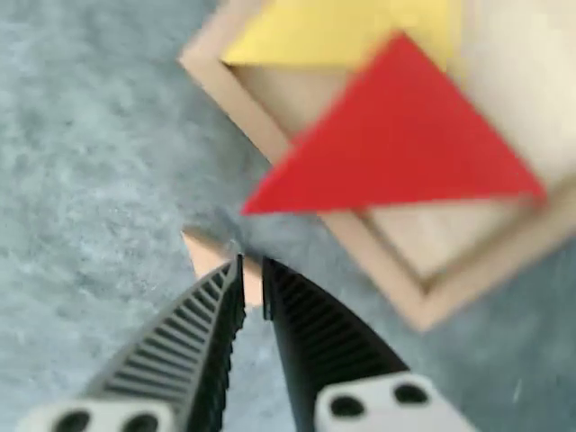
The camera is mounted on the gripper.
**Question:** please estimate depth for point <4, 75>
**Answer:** 0.150 m

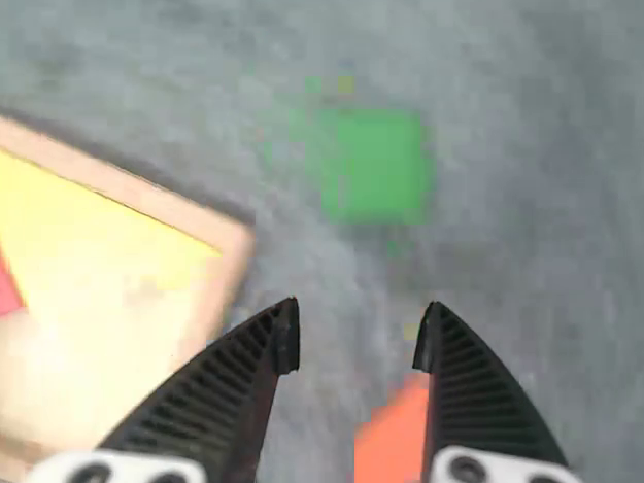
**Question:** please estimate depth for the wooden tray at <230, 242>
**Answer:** 0.167 m

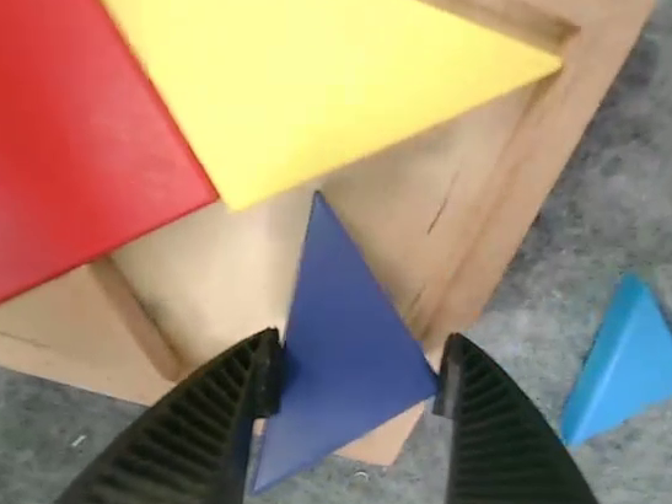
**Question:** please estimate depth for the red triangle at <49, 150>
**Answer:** 0.108 m

